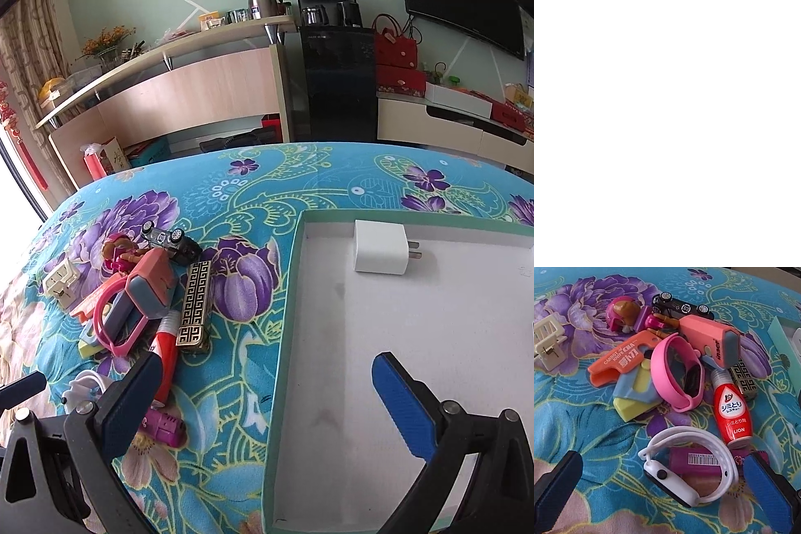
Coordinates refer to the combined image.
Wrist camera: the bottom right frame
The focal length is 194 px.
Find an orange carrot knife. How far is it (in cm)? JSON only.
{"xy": [620, 359], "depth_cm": 15.3}
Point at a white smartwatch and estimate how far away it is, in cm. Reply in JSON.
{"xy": [675, 484], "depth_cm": 9.6}
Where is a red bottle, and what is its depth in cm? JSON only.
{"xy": [733, 412], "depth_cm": 14.1}
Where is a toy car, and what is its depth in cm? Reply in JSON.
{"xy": [683, 306], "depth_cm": 19.3}
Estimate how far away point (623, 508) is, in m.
0.111
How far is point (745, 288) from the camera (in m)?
0.292
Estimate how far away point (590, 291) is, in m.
0.243
